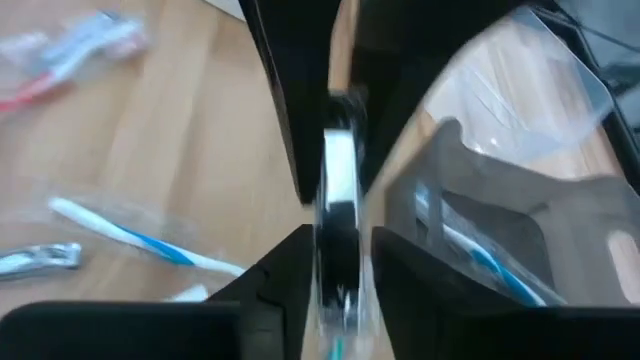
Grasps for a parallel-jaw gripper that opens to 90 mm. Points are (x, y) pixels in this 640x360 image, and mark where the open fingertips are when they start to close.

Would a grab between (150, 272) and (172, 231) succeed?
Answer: Yes

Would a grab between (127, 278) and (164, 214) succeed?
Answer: Yes

